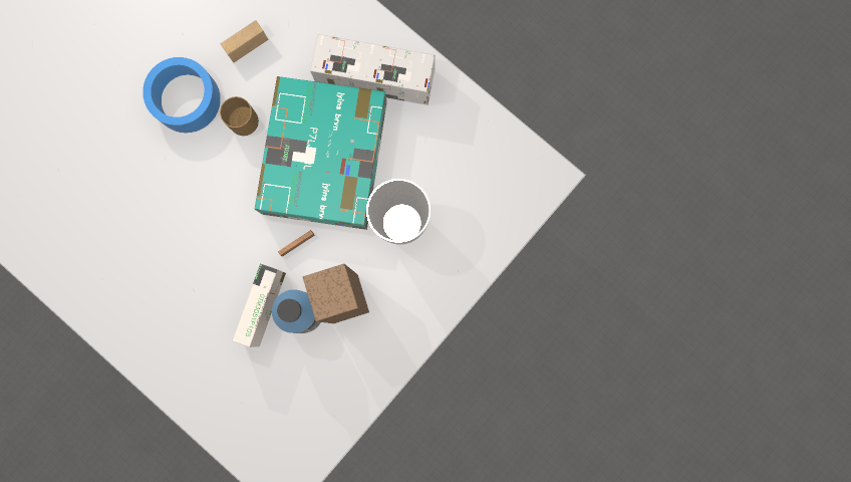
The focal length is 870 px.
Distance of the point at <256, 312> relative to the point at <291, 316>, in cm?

roughly 8.0 centimeters

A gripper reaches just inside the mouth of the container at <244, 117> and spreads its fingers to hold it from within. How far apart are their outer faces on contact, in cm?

roughly 4.2 centimeters

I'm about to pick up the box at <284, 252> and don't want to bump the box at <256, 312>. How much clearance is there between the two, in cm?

roughly 2.1 centimeters

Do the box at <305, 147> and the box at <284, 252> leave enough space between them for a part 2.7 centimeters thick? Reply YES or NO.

NO

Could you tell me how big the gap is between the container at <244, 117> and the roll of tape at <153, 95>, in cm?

roughly 1.9 centimeters

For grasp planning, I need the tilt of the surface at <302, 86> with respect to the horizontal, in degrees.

roughly 0°

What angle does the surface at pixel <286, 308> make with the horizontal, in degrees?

roughly 0°

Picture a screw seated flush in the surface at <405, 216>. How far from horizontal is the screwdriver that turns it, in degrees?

roughly 90°

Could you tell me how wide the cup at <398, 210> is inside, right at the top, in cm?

roughly 7.9 centimeters

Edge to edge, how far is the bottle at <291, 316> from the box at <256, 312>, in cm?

roughly 1.4 centimeters

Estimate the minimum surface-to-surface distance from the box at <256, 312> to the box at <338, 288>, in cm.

roughly 5.6 centimeters

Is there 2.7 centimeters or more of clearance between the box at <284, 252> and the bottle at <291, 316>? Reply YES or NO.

YES

